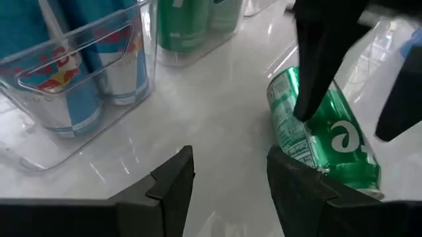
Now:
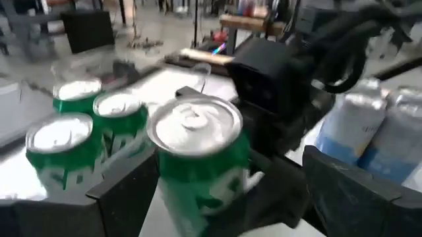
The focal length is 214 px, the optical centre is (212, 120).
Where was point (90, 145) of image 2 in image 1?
out of view
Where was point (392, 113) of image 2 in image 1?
out of view
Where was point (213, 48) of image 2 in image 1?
out of view
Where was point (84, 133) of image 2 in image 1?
out of view
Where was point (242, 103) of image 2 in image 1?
out of view
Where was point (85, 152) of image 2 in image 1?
out of view
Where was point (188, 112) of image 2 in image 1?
out of view
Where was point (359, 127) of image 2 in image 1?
out of view
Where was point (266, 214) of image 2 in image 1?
moved
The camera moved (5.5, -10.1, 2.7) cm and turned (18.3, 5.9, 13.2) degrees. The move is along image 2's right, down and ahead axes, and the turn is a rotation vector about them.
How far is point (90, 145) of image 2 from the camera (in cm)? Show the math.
Match in image 1: out of view, so can't triangulate
Depth by eye ≈ 19.8 cm
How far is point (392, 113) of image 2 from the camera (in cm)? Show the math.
Match in image 1: out of view, so can't triangulate
Depth by eye ≈ 28.7 cm
